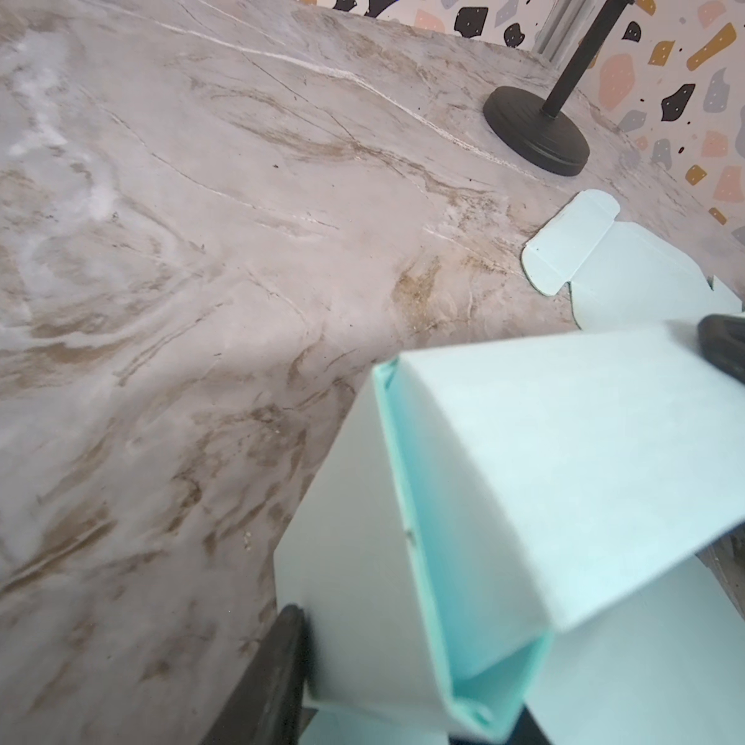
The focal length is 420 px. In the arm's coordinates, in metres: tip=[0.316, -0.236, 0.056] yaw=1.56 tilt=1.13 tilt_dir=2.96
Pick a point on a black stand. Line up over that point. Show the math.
Black stand: at (531, 122)
Spot straight below the gripper: (368, 634)
Error right in the image ≈ 0.166 m
Error up in the image ≈ 0.402 m
Image right, in the arm's axes = (cos(yaw), sin(yaw)) = (cos(1.56), sin(1.56)) = (0.011, 1.000)
Image up, in the arm's axes = (-sin(yaw), cos(yaw)) = (-1.000, 0.011)
Move = error right * image right + error up * image up = 0.166 * (0.011, 1.000) + 0.402 * (-1.000, 0.011) = (-0.400, 0.170) m
Target = tip + move = (0.316, -0.236) + (-0.400, 0.170) = (-0.084, -0.066) m
Distance to move = sqrt((-0.400)^2 + 0.170^2) = 0.435 m
Already lined up (within 0.02 m)? 0.435 >= 0.02, so no
